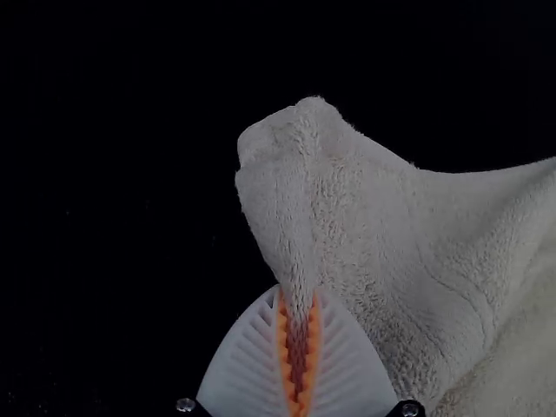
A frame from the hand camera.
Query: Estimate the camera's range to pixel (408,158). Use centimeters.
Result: 19.5
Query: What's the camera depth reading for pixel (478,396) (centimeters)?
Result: 13.7
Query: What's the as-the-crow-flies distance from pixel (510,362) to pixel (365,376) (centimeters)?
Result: 7.3
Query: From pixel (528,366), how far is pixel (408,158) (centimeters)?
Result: 9.9
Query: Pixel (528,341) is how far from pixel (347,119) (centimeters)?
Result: 11.6
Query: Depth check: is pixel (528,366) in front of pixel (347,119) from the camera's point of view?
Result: Yes.
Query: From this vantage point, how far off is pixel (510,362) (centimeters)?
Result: 14.3
